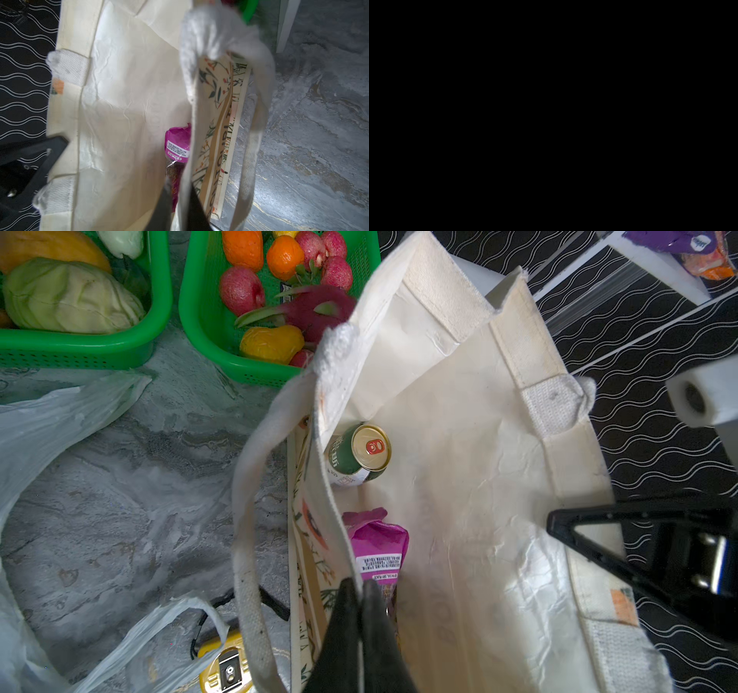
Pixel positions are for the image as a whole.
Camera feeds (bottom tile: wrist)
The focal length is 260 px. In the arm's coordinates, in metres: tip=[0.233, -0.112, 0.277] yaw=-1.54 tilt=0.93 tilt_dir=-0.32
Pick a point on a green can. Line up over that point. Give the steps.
Green can: at (359, 455)
Spot straight below the gripper: (268, 572)
Offset right in the image ≈ 0.070 m
Offset up in the image ≈ 0.115 m
Image right, in the arm's axes = (cos(yaw), sin(yaw)) = (cos(-1.54), sin(-1.54)) = (0.031, -1.000)
Image up, in the arm's axes = (-sin(yaw), cos(yaw)) = (1.000, 0.031)
Move = offset right × image right + offset up × image up = 0.070 × (0.031, -1.000) + 0.115 × (1.000, 0.031) = (0.117, -0.066) m
New position = tip + move = (0.233, -0.112) + (0.117, -0.066) = (0.350, -0.178) m
Distance to move = √(0.117² + (-0.066)²) = 0.134 m
Lined up before the move (within 0.02 m)? 0.134 ≥ 0.02, so no
